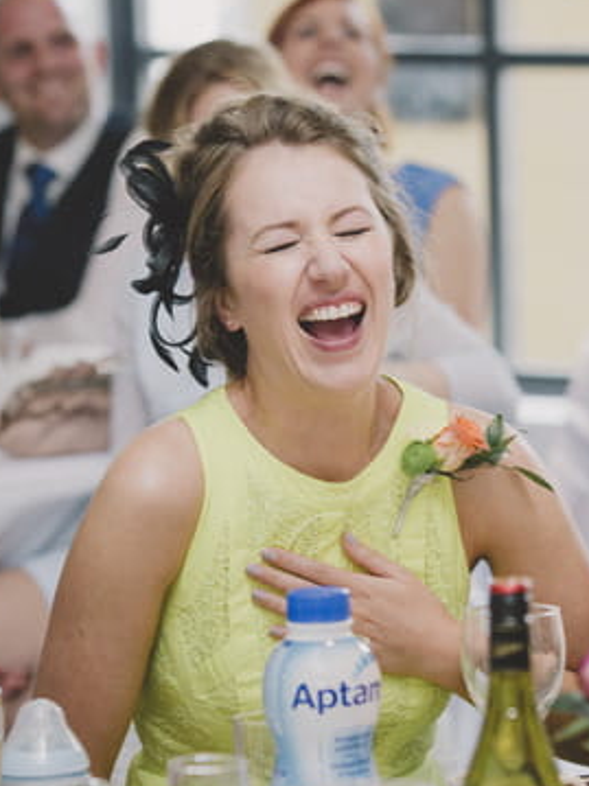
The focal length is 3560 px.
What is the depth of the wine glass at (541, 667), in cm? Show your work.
Endpoints: (541, 604), (541, 717)
True size ≈ 9.5 cm
Apparent size = 717 - 604 = 113 px
Distance = focal length × true size / apparent size = 3560 × 9.5 / 113 = 299.3 cm
